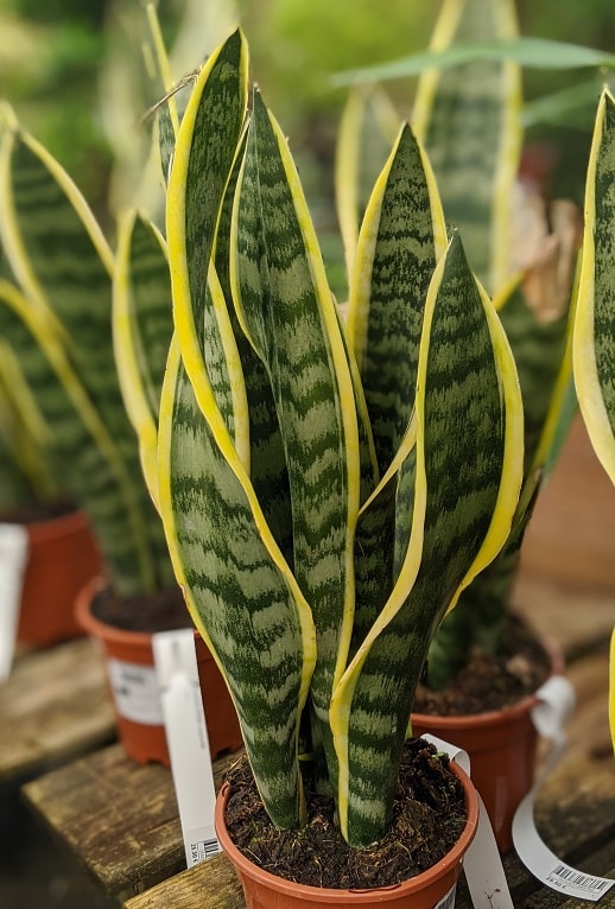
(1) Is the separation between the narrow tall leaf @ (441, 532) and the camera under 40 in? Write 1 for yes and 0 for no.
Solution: 1
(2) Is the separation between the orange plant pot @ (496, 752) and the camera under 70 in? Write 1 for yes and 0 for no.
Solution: 1
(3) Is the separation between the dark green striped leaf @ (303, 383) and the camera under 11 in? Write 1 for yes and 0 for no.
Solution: 0
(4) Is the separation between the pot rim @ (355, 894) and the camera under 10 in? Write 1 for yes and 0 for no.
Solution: 0
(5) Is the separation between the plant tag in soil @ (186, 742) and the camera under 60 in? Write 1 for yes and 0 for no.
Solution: 1
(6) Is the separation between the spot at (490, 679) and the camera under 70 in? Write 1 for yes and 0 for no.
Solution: 1
